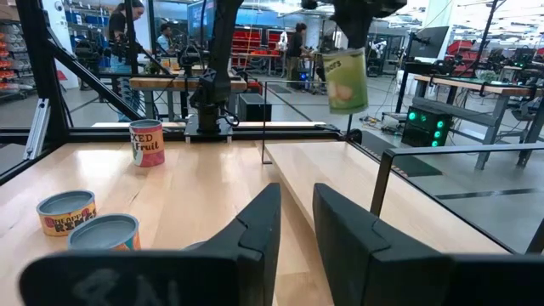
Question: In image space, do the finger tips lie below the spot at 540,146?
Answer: Yep.

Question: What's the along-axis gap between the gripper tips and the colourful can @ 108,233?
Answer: That'd be 0.143 meters.

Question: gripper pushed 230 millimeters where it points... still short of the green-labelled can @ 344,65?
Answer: Yep

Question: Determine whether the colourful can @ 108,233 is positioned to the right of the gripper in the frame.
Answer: Nope

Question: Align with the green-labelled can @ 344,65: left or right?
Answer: Right, no doubt.

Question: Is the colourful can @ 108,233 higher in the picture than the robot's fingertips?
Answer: Nope.

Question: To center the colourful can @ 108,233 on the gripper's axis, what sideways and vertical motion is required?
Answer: Move 0.183 meters to the left and 0.125 meters down.

